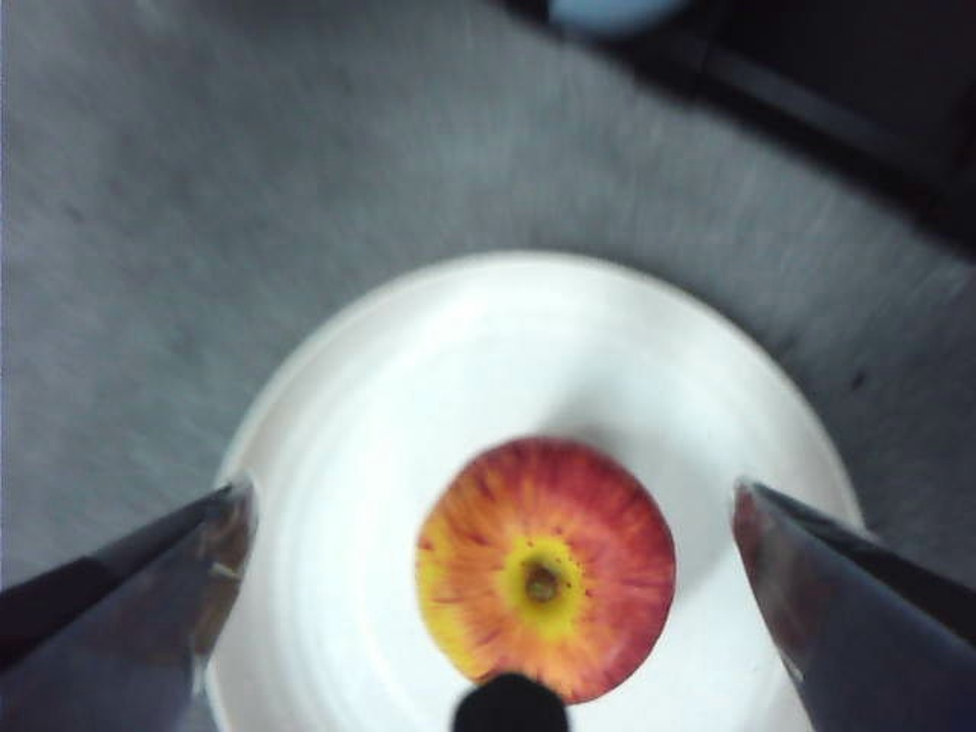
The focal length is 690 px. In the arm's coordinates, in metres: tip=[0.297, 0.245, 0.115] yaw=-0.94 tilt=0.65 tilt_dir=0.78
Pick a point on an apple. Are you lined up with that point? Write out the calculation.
Apple: at (546, 548)
Where the gripper would land if it went straight down: (515, 510)
Error right in the picture ≈ 0.008 m
Error up in the picture ≈ -0.010 m
Picture right, in the arm's axes = (cos(yaw), sin(yaw)) = (cos(-0.94), sin(-0.94)) = (0.590, -0.808)
Picture up, in the arm's axes = (-sin(yaw), cos(yaw)) = (0.808, 0.590)
Move = error right × picture right + error up × picture up = 0.008 × (0.590, -0.808) + (-0.010) × (0.808, 0.590) = (-0.003, -0.012) m
New position = tip + move = (0.297, 0.245) + (-0.003, -0.012) = (0.294, 0.233) m
Distance to move = √((-0.003)² + (-0.012)²) = 0.012 m
Lined up (within 0.02 m)? 0.012 < 0.02, so yes
